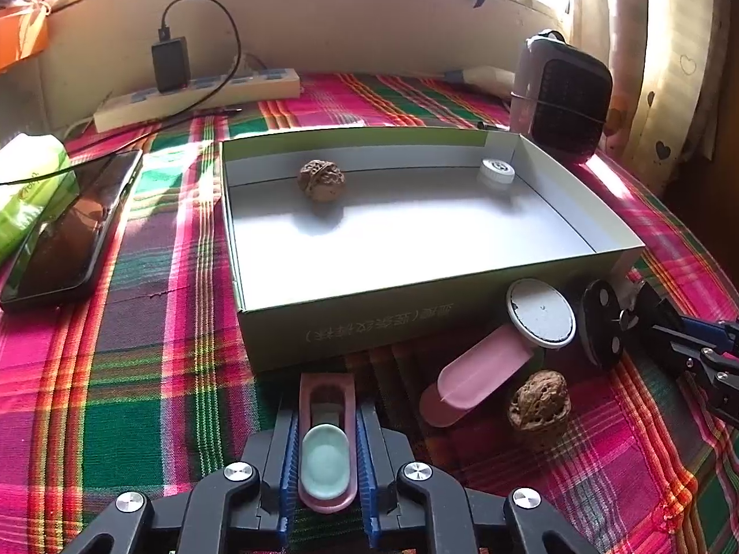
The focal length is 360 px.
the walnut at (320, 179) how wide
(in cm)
2.7 cm

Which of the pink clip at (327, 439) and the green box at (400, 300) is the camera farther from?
The green box

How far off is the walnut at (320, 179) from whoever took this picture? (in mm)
193 mm

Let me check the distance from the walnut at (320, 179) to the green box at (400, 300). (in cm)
10.4 cm

